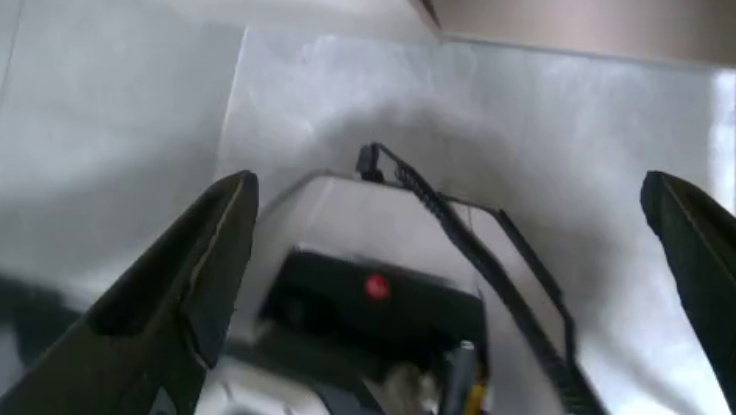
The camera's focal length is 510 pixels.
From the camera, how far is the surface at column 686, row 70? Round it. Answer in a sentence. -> The surface at column 686, row 70 appears at a camera distance of 71 centimetres.
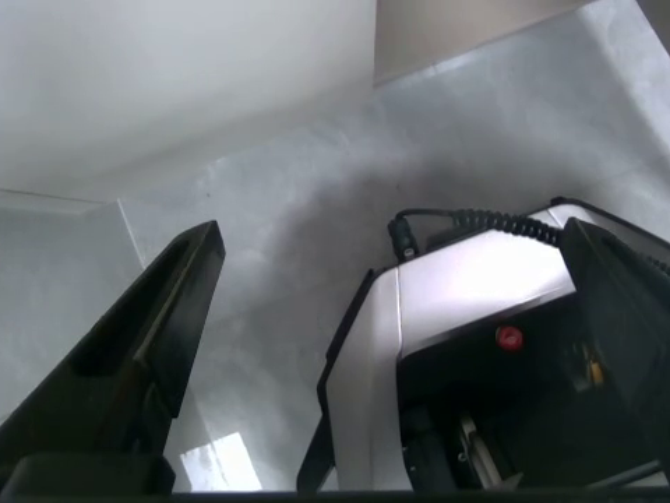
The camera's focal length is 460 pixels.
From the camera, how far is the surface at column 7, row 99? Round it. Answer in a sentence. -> The surface at column 7, row 99 appears at a camera distance of 32 centimetres.
